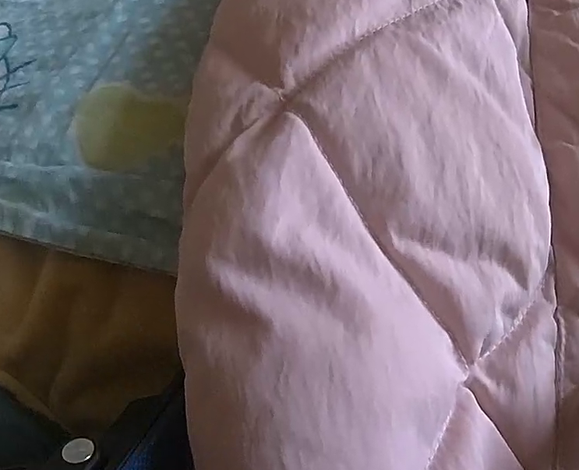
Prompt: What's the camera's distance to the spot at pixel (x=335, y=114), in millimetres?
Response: 91 mm

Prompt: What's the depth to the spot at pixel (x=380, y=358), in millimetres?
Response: 73 mm

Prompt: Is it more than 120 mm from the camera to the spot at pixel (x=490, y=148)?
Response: no

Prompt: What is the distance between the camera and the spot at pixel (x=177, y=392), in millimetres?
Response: 96 mm

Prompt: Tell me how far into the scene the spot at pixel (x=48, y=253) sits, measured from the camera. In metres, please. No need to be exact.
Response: 0.12 m

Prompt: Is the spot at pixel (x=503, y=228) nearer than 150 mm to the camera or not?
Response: yes

